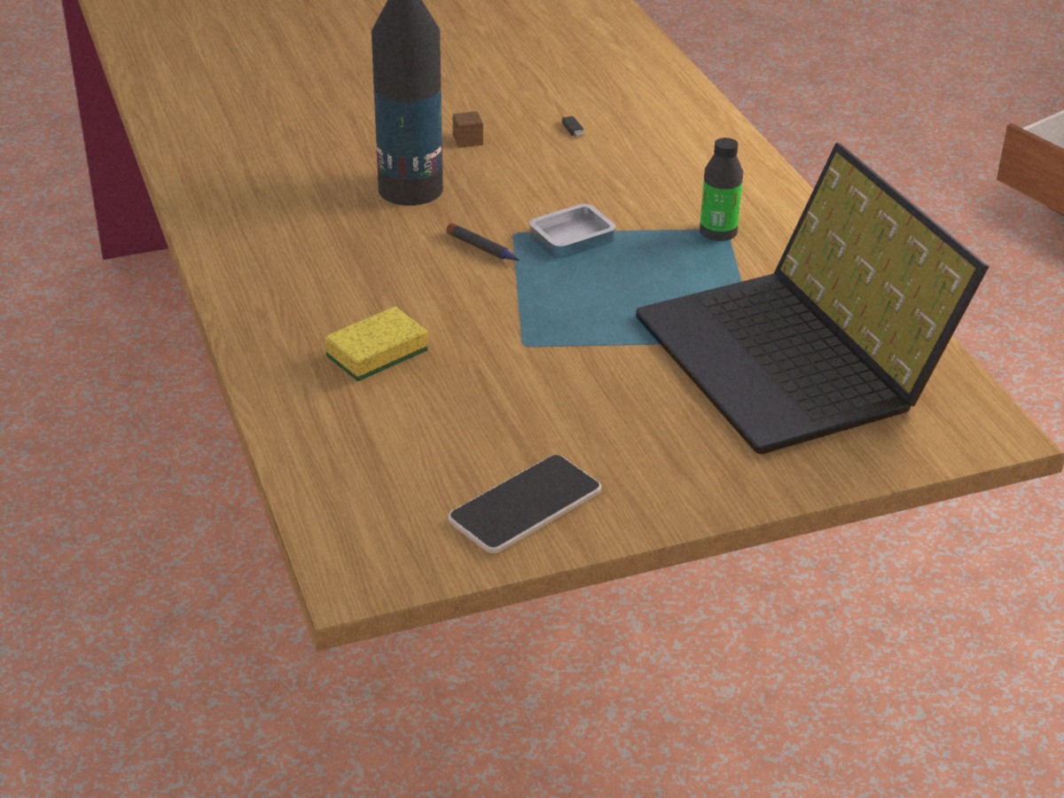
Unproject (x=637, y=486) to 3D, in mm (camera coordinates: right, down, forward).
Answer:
(113, 94, 1906)

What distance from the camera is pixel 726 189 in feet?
7.405

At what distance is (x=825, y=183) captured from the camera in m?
2.155

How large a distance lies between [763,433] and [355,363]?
47.3cm

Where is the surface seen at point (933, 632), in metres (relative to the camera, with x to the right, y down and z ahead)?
(0.607, 0.353, 2.670)

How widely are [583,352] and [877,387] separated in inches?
13.60

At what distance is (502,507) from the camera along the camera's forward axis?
1.862 metres

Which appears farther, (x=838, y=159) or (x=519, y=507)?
(x=838, y=159)

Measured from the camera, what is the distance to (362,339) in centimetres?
206.7

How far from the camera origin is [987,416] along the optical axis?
6.604 feet

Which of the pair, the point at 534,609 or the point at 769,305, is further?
the point at 534,609

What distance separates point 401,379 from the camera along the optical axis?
2.055m

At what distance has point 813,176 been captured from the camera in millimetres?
3763

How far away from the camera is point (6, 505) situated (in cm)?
287.5

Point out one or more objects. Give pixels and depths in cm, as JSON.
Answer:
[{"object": "cube", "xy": [467, 129], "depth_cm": 247.9}, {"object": "laptop", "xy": [827, 316], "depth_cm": 213.4}]

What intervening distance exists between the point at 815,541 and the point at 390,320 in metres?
1.014

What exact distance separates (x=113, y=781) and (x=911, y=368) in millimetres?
1221

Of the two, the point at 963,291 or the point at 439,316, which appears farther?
the point at 439,316
